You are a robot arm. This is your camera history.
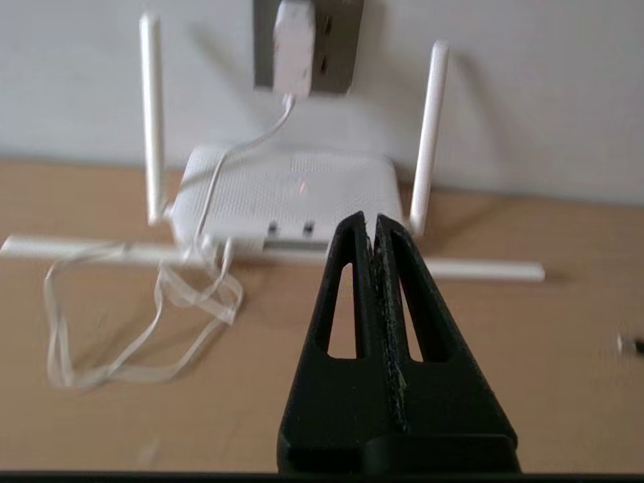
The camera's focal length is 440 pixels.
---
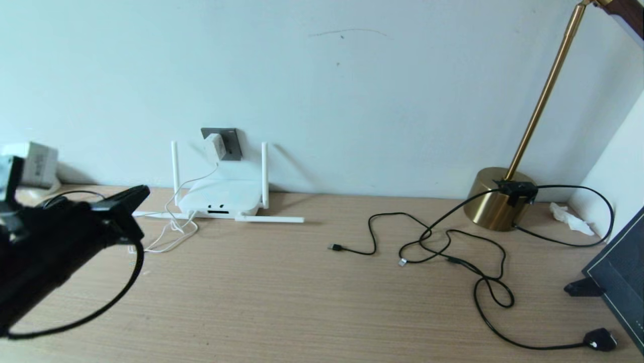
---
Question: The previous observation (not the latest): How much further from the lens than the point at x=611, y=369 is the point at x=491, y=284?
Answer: 0.062 m

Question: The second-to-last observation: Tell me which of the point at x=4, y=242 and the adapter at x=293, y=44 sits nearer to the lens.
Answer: The adapter at x=293, y=44

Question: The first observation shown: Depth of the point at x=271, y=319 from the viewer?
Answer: 0.373 m

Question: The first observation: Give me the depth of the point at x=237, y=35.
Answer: 0.390 m

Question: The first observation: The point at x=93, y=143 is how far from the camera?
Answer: 0.473 m

